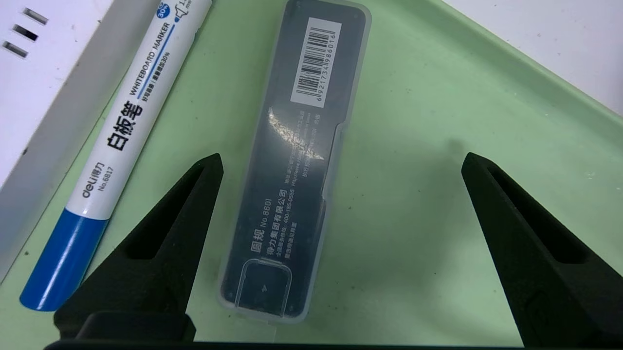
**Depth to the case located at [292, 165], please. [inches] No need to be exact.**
About 5 inches

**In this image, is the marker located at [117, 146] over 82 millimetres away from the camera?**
Yes

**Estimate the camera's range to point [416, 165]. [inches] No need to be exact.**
About 5 inches

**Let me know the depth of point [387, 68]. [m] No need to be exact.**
About 0.14 metres

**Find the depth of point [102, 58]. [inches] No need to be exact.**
About 5 inches

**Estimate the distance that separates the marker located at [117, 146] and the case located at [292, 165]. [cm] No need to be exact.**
About 7 centimetres

